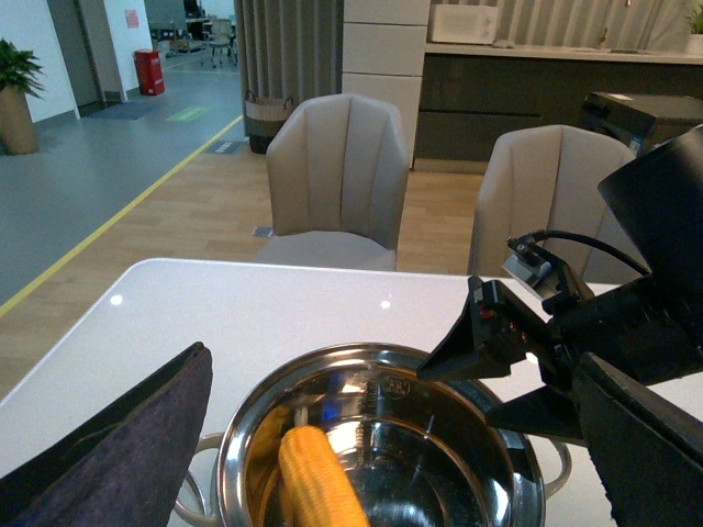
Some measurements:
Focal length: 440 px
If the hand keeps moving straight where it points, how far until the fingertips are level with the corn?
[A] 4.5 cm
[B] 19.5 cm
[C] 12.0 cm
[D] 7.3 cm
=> C
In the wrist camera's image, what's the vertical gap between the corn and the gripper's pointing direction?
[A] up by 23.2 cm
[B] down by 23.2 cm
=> B
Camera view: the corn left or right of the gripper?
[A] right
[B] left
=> B
